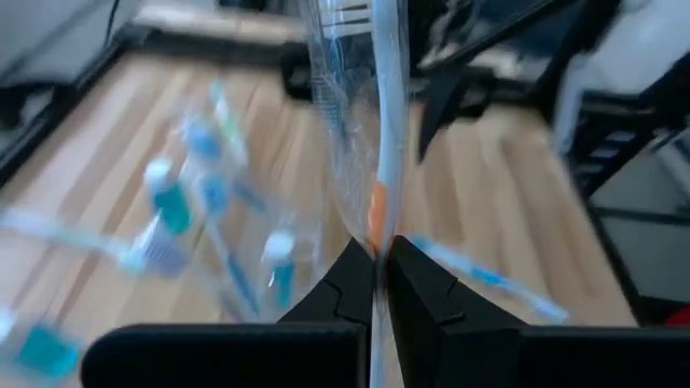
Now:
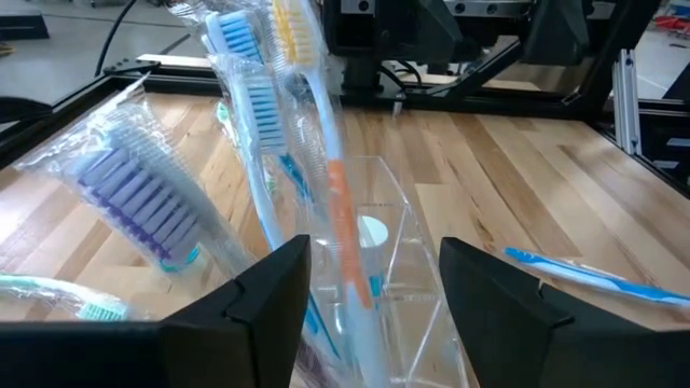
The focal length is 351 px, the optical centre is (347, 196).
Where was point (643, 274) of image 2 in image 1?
[502, 259]
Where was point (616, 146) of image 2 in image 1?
[548, 143]
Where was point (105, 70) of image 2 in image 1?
[115, 34]
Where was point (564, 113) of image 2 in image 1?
[526, 101]
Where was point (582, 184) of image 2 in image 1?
[500, 178]
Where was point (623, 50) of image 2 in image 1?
[578, 54]
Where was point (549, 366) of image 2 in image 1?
on the gripper
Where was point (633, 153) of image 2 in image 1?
[561, 151]
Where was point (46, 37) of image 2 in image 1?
out of view
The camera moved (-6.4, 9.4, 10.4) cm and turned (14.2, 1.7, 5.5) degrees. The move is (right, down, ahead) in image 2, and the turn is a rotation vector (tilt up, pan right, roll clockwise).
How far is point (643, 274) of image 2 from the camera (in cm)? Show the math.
Same point in image 1: (502, 259)
Lens distortion: small
Corrected for the turn = (502, 259) rotated by (-14.2, -1.7, -5.5) degrees = (511, 337)
Shift in x = 511 - 643 = -132 px
Pixels from centre = 511 - 347 = 164 px
Depth = (focal length · move right - pixels from centre · move ahead) / shift = (351 · (-6.4) - 164 · 10.4) / (-132) = (-2246.4 - 1705.6) / (-132) = -3952 / (-132) = 29.9 cm
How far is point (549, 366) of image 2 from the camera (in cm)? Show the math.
Same point in image 1: it moves with the camera, so can't triangulate
Depth by eye ≈ 5.9 cm
